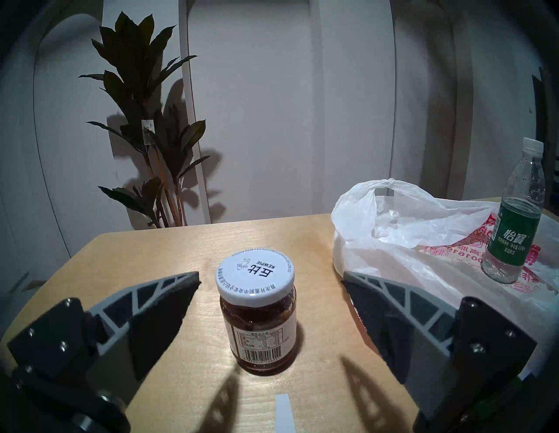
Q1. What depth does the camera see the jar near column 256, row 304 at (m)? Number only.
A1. 0.13

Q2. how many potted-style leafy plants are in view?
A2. just one

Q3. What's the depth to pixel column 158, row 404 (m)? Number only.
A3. 0.13

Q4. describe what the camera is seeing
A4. A gripper's two dark jaws are open around a jar with a white lid on a light wooden table, with a white plastic bag and a green-labelled bottle on the right and a leafy plant behind.

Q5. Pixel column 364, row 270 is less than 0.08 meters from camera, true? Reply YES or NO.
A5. NO

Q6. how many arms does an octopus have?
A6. An octopus has eight arms.

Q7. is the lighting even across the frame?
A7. No, the middle is lit but the corners and edges fall off dark.

